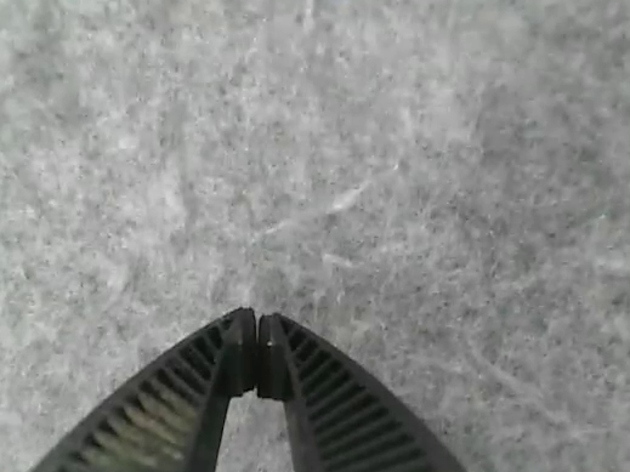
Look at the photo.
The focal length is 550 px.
pixel (350, 66) camera distance ... 0.14 m
Euclidean pixel (153, 91)–pixel (73, 448) ... 0.09 m
distance from pixel (289, 237) to pixel (483, 111) ... 0.06 m
